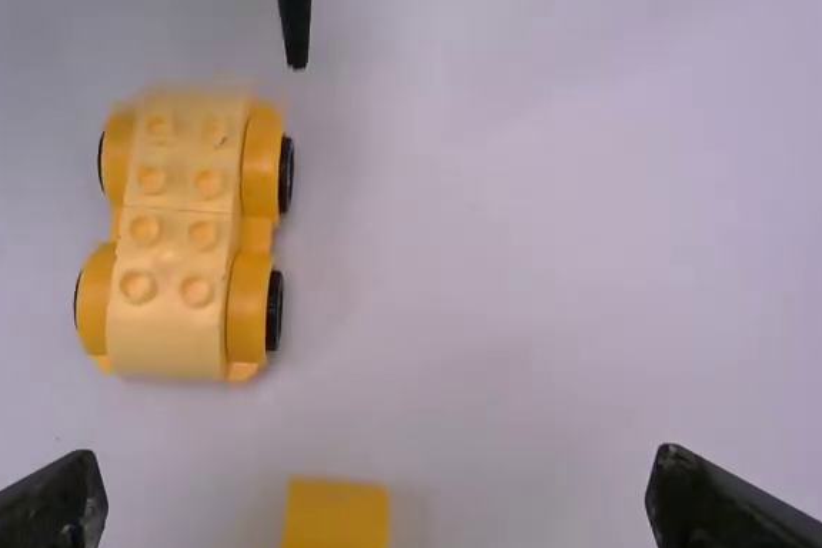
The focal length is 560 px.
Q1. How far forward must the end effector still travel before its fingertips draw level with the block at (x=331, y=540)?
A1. The block at (x=331, y=540): 4.2 cm.

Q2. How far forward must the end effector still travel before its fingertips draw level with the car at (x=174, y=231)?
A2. The car at (x=174, y=231): 8.0 cm.

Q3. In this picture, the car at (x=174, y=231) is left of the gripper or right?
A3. Left!

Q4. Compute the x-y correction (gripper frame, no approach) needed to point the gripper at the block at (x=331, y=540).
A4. It's 1.3 cm left and 6.8 cm down.

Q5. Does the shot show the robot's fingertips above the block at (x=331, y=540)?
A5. Yes.

